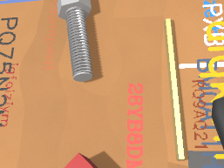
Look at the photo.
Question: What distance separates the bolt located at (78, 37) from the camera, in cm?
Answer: About 15.5cm

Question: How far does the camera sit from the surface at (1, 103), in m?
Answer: About 0.163m

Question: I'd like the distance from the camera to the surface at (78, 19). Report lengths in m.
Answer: About 0.160m

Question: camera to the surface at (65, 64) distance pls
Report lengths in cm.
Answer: About 16.4cm

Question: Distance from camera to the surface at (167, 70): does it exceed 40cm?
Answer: No

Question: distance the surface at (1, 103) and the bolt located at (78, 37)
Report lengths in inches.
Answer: About 2.1in

